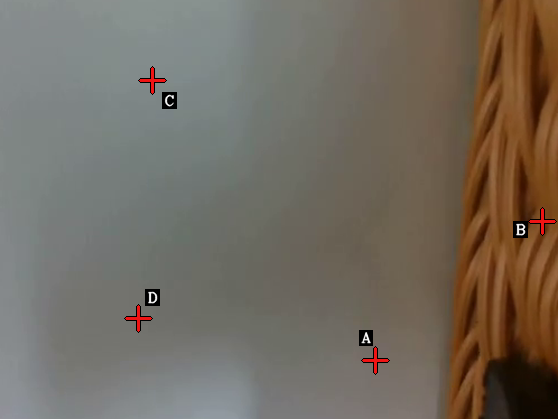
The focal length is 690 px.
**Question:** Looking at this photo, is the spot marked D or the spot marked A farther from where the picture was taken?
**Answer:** The spot marked A.

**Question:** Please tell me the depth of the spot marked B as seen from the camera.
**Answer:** 5 inches.

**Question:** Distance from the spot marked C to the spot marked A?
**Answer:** 3 inches.

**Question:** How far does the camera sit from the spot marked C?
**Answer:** 5 inches.

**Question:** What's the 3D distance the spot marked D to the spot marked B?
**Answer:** 3 inches.

